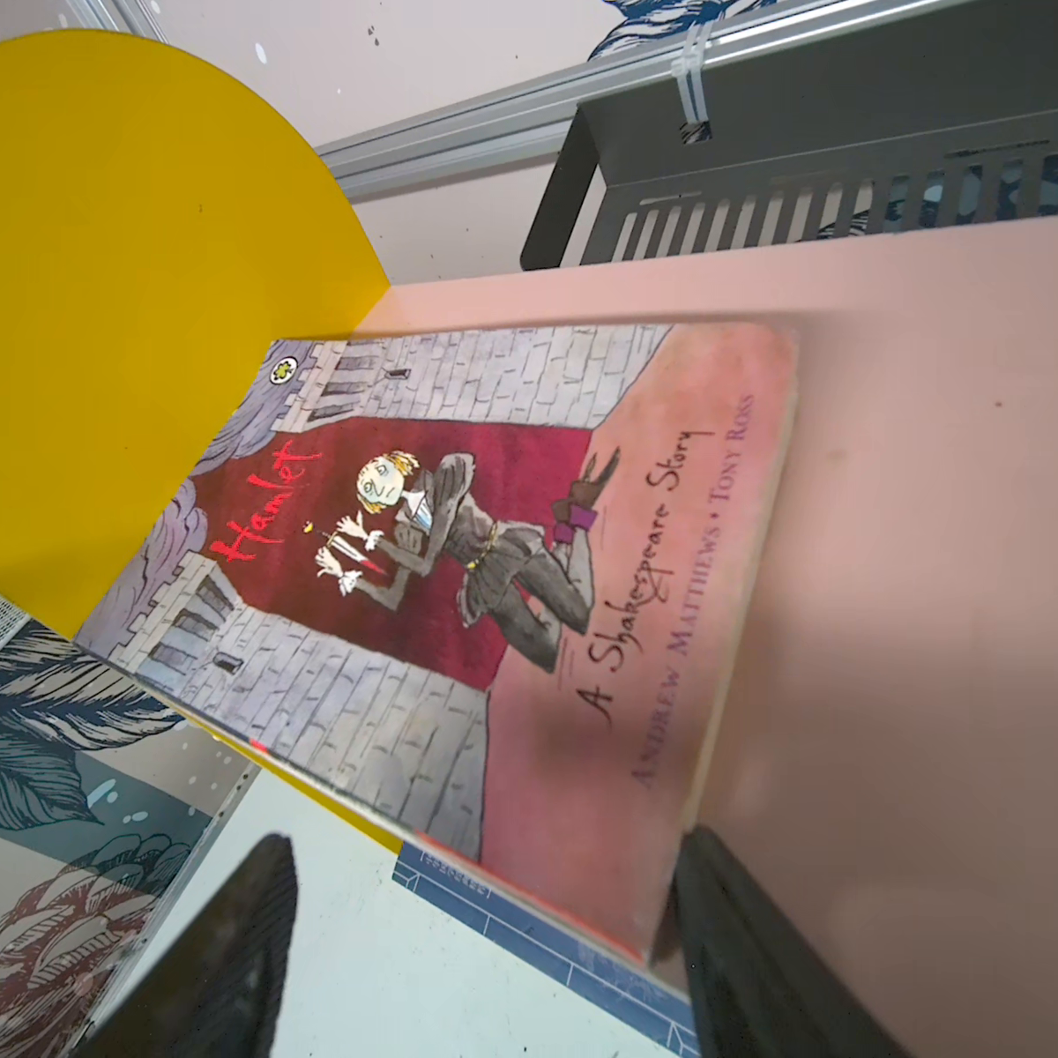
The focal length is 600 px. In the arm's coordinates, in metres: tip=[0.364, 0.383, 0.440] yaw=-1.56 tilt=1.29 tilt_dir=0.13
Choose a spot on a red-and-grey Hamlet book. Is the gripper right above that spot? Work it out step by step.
Red-and-grey Hamlet book: pixel (448, 587)
Where the gripper would land: (511, 887)
Offset right in the image ≈ -0.011 m
Offset up in the image ≈ 0.062 m
Image right, in the arm's axes = (cos(yaw), sin(yaw)) = (cos(-1.56), sin(-1.56)) = (0.011, -1.000)
Image up, in the arm's axes = (-sin(yaw), cos(yaw)) = (1.000, 0.011)
Move = offset right × image right + offset up × image up = -0.011 × (0.011, -1.000) + 0.062 × (1.000, 0.011) = (0.062, 0.012) m
Target = tip + move = (0.364, 0.383) + (0.062, 0.012) = (0.426, 0.395) m
Length of the move = √(0.062² + 0.012²) = 0.063 m
Lined up (within 0.02 m)? 0.063 ≥ 0.02, so no
